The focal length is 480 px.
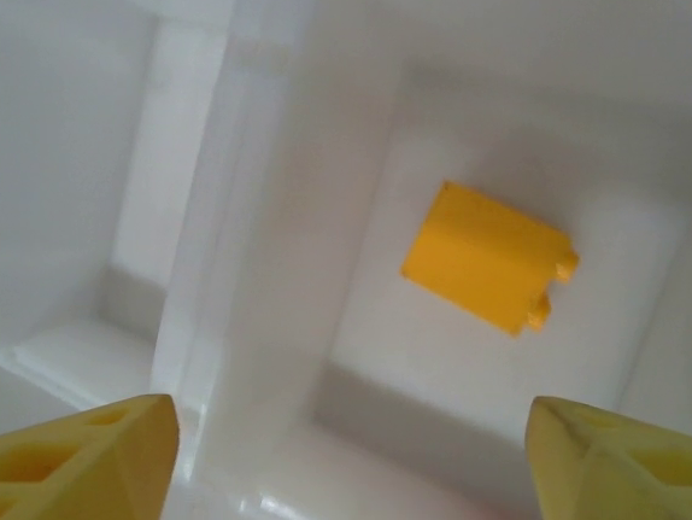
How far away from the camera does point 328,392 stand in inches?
7.40

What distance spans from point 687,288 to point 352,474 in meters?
0.120

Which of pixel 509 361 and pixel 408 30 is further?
pixel 509 361

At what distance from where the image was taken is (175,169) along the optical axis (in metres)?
0.209

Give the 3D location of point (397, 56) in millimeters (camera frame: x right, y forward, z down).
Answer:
(17, 152, -66)

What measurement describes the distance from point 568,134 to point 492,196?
3.0 cm

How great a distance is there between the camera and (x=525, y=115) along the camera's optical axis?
153 millimetres

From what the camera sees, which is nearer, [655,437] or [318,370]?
[655,437]

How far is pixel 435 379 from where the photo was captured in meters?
0.171

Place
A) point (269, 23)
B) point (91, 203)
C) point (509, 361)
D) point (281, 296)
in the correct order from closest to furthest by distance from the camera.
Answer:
1. point (269, 23)
2. point (281, 296)
3. point (509, 361)
4. point (91, 203)

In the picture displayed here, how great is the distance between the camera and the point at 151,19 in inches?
8.07

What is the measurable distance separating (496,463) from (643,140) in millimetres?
117

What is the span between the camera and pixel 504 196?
0.158 meters

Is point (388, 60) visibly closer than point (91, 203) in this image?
Yes

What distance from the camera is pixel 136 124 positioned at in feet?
0.706

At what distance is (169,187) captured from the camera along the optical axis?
0.692ft

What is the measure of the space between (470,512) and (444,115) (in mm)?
138

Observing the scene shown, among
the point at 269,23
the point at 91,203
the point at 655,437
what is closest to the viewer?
the point at 655,437

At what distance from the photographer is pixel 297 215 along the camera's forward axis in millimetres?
128

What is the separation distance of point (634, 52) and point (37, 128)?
0.658ft

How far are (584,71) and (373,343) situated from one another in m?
0.112

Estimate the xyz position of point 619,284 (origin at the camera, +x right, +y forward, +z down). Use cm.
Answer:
(8.5, 14.7, 0.8)

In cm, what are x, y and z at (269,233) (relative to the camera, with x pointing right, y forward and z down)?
(-1.9, 11.7, -0.7)
